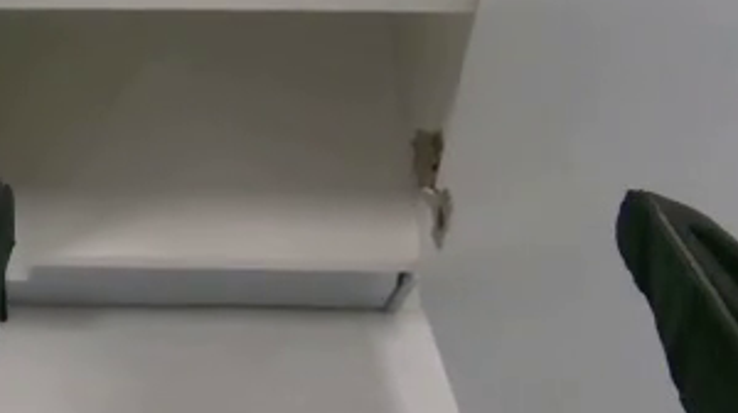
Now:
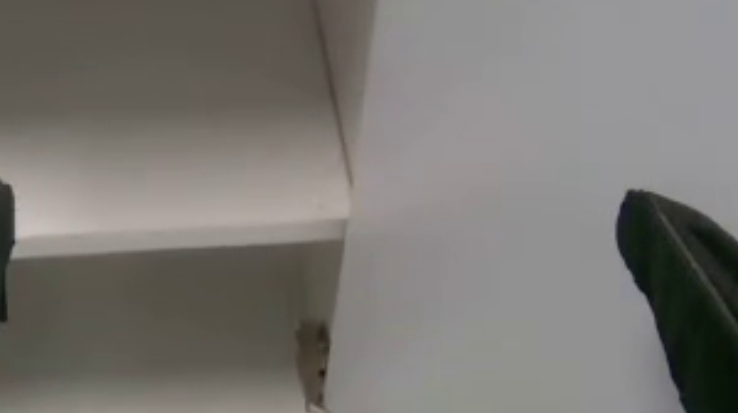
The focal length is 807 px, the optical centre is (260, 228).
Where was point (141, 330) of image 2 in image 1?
[271, 157]
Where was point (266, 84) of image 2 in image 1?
out of view
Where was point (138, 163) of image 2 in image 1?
out of view
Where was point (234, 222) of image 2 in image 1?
out of view
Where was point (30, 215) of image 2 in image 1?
out of view
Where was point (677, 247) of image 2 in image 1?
on the gripper
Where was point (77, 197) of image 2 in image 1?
out of view
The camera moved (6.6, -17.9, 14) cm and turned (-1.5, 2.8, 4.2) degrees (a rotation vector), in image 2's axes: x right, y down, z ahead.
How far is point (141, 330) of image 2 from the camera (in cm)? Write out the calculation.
Same point in image 1: (271, 157)
Lens distortion: small
With the camera's turn undone = (271, 157) rotated by (1.5, -2.8, -4.2) degrees = (226, 136)
Parallax in y = 136 - 330 = -194 px
Pixels from centre = 136 - 228 = -92 px
Depth = (focal length · move down - pixels from centre · move ahead) / parallax = (807 · (-17.9) - (-92) · 14) / (-194) = (-14445.3 - (-1288)) / (-194) = -13157.3 / (-194) = 67.8 cm
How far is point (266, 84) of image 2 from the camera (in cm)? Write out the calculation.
Same point in image 1: out of view, so can't triangulate
Depth ≈ 47.7 cm
